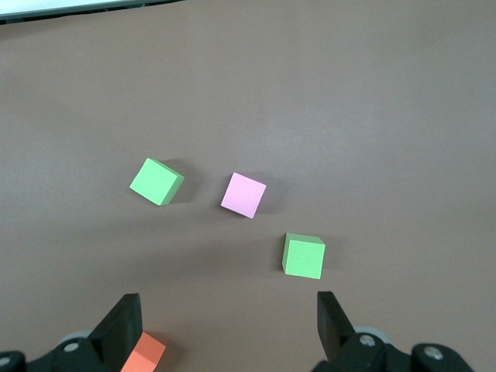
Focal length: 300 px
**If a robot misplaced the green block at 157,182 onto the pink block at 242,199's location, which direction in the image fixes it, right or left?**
left

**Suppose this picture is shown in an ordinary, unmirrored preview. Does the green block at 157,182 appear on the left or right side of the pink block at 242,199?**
left

